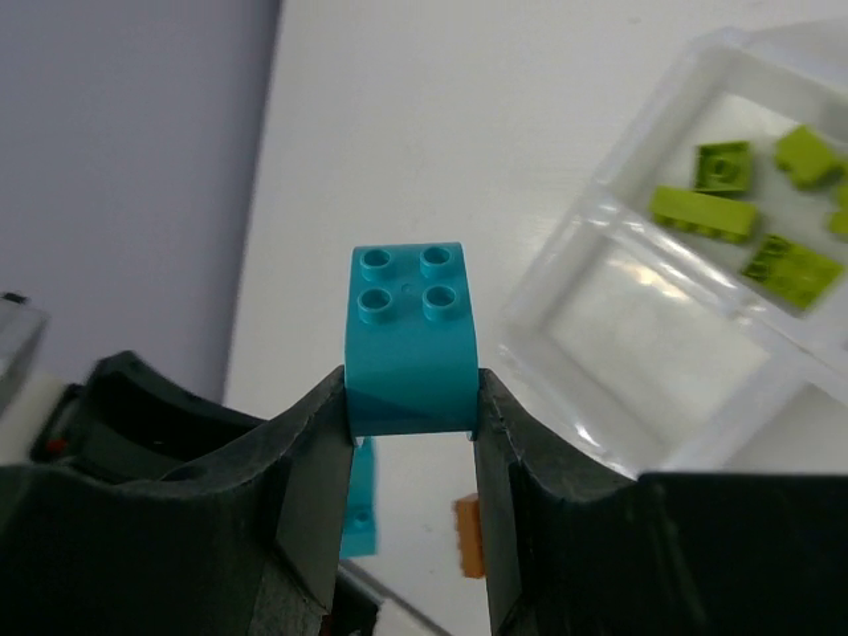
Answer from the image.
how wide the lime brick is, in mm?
24

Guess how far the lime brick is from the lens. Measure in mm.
325

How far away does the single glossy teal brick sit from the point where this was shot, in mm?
134

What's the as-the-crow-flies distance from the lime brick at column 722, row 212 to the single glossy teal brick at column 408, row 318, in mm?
276

